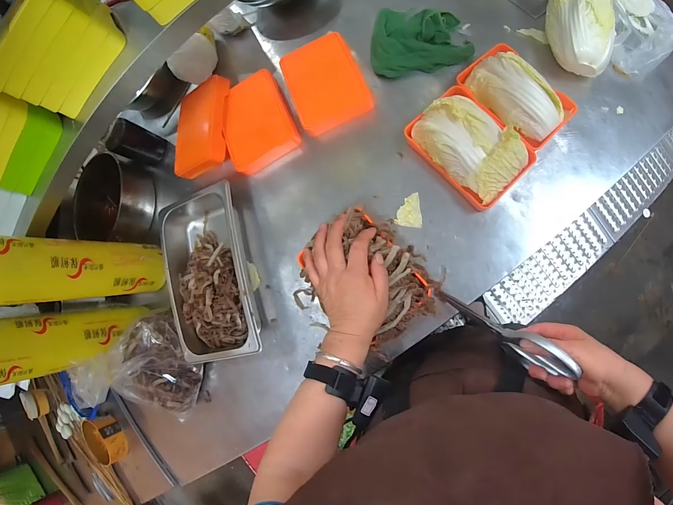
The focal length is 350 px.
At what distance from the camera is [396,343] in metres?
0.485

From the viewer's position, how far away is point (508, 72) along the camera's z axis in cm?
39.9

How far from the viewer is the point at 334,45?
1.552 ft

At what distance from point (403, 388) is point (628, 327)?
4.085 feet

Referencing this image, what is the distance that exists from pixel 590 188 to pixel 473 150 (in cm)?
21.7

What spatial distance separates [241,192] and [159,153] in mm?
227

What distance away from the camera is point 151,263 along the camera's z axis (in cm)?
57.3

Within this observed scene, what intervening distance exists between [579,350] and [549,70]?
1.502 ft

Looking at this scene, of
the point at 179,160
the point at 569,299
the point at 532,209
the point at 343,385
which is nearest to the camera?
the point at 343,385

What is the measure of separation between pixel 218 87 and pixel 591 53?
0.601 m

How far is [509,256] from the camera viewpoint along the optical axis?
44.9 centimetres

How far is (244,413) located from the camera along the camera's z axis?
0.549 meters

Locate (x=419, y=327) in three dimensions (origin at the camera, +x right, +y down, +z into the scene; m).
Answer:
(0.117, 0.108, 0.479)

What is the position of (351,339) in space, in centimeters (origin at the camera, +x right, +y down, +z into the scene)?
(1.7, 10.6, 41.7)

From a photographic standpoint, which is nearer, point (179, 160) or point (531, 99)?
point (531, 99)

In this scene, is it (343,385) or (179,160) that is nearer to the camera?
(343,385)

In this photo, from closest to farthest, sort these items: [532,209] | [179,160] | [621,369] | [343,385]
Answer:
1. [621,369]
2. [343,385]
3. [532,209]
4. [179,160]

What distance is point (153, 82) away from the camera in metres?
0.572

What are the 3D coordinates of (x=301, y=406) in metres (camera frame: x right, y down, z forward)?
(-0.044, 0.171, 0.361)

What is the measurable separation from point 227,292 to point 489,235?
400mm

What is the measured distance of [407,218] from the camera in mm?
488

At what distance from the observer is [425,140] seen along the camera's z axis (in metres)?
0.461

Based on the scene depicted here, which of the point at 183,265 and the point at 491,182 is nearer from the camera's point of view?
the point at 491,182
